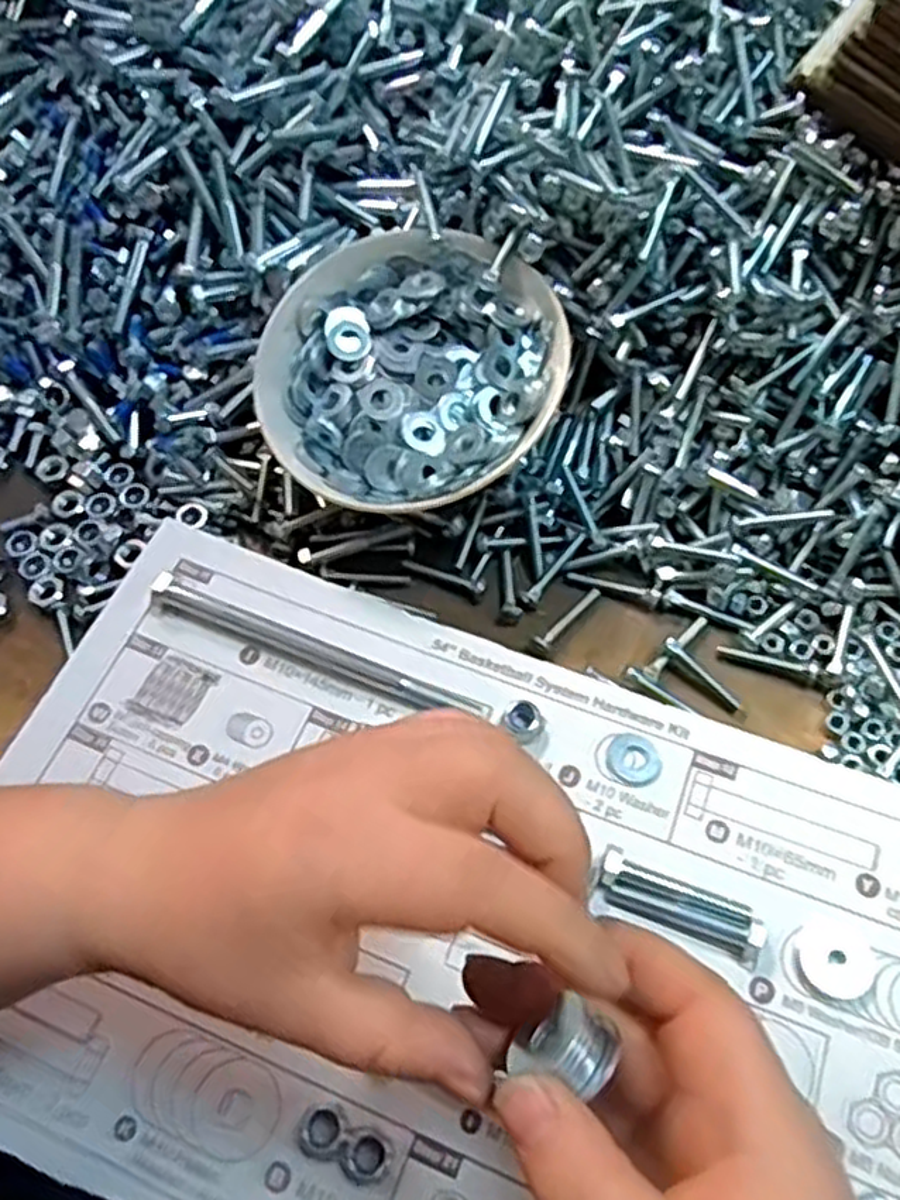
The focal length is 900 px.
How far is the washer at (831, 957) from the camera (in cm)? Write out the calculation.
Opposite edges: (795, 960), (876, 961)
Real size ≈ 2.9 cm
Apparent size = √((876 − 795)² + (961 − 960)²) = 81 px
Distance from the camera = focal length × real size ÷ apparent size = 900 × 2.9 ÷ 81 = 32.2 cm
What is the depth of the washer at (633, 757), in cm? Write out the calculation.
Opposite edges: (604, 762), (661, 762)
Real size ≈ 2.3 cm
Apparent size = 661 − 604 = 57 px
Distance from the camera = focal length × real size ÷ apparent size = 900 × 2.3 ÷ 57 = 36.3 cm
